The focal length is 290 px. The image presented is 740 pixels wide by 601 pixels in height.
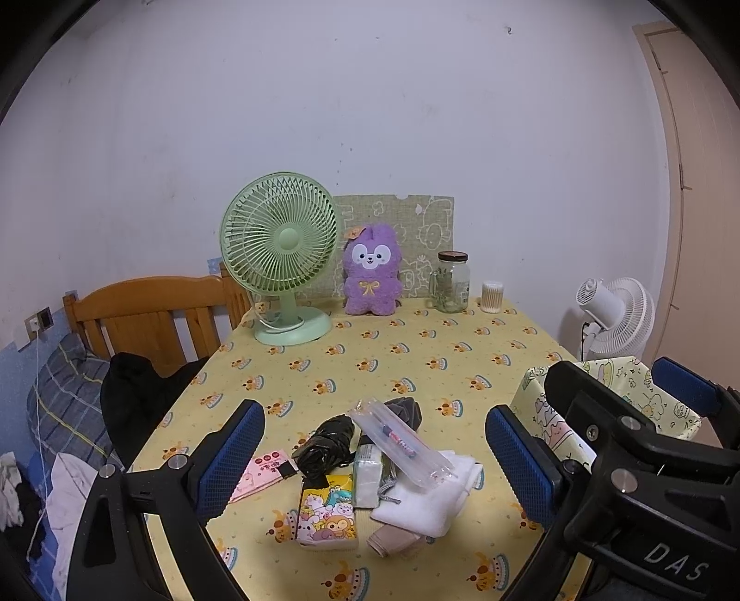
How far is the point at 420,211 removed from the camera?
2.264 ft

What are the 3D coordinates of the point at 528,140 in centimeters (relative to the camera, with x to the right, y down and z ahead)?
(44.9, -52.9, 60.5)

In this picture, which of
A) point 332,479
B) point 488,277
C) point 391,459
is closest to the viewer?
point 391,459

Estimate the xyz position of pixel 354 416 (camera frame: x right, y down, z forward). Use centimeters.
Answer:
(-1.7, 8.5, 25.0)

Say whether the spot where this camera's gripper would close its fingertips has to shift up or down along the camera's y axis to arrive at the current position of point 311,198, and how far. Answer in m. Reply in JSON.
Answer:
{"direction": "up", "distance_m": 0.249}

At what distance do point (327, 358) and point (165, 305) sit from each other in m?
0.611

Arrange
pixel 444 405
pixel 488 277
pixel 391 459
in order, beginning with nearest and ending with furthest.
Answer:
pixel 391 459 → pixel 444 405 → pixel 488 277

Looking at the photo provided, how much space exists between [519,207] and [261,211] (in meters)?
0.676

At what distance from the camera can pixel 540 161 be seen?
629 mm

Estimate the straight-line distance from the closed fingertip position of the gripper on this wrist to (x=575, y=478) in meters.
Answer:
0.094

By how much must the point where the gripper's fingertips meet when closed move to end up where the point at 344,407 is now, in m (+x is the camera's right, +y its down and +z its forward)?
(-0.038, 0.079, 0.244)

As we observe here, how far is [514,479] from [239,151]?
822mm

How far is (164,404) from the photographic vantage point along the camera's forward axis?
2.198 feet

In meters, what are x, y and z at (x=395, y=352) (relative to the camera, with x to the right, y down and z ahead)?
(0.040, 0.052, 0.506)

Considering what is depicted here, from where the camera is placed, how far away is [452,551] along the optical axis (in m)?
0.179

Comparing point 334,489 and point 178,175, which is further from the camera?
point 178,175

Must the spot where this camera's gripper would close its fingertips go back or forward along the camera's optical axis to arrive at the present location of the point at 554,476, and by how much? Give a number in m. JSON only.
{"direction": "back", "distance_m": 0.071}

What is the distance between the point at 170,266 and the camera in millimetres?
687

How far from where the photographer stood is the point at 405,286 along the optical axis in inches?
30.24

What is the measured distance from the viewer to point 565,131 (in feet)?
1.906

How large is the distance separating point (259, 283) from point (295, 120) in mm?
461

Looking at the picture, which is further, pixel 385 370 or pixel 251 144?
pixel 251 144

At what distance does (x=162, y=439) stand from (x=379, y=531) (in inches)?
12.06

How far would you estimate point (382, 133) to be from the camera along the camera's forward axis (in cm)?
60.2

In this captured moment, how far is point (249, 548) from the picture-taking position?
17.6cm

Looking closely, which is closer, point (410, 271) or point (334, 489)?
point (334, 489)

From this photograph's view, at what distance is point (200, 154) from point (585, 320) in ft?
4.084
